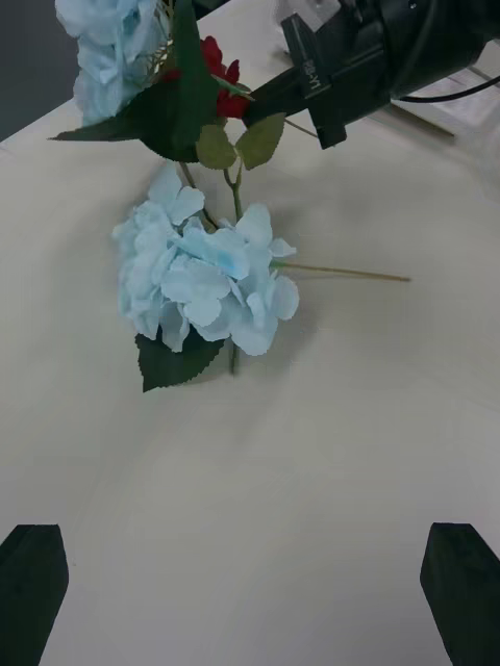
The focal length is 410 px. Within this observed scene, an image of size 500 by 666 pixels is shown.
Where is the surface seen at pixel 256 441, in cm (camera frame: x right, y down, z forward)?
(0.7, 8.3, 31.1)

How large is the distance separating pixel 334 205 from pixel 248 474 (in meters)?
0.315

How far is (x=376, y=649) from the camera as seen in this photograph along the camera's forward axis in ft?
0.848

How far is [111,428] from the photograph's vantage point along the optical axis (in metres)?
0.296

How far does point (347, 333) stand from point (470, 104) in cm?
50.0

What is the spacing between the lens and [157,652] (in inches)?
9.34

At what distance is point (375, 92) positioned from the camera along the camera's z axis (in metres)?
0.329

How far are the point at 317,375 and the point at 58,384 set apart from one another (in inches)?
8.09

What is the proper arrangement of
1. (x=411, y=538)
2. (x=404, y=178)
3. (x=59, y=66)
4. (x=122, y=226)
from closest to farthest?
(x=411, y=538), (x=122, y=226), (x=404, y=178), (x=59, y=66)

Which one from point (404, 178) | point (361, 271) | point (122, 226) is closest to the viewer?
point (122, 226)

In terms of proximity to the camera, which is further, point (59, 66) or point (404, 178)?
point (59, 66)

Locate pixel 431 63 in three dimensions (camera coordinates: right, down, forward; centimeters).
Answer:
(14.3, -20.9, 31.3)

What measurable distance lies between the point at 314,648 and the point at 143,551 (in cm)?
12.3

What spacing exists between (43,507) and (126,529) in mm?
56

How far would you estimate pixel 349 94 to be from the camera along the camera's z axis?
32.7 cm

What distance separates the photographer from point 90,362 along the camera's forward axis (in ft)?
1.041

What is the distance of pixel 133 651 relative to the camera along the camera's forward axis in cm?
23.5

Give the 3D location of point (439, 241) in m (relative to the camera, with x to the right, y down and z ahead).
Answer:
(0.220, -0.105, 0.467)

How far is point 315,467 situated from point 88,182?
0.347 m

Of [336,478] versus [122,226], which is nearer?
[336,478]

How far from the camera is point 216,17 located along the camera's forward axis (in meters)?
0.635

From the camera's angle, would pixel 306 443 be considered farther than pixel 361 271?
No

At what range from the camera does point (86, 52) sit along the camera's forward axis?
270 mm
